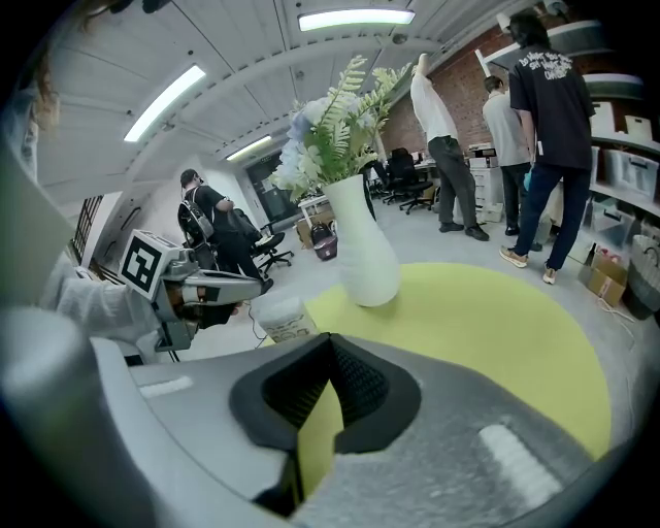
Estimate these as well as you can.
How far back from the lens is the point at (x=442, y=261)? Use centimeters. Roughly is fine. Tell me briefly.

Estimated at 120 centimetres.

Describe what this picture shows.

A gripper's view of a workshop-like office shows a white vase of flowers and greenery on a round yellow-green table, with several people standing in the background near shelves and office chairs.

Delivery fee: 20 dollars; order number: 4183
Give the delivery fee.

20 dollars

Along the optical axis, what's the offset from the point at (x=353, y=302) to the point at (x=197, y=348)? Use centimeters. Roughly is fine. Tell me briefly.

96 centimetres farther.

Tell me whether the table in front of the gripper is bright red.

No, the table is yellow-green.

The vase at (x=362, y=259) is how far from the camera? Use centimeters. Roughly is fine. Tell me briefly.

It's 21 centimetres away.

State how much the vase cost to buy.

I can't tell what the vase cost from the photo.

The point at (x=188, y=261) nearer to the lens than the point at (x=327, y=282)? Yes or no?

yes

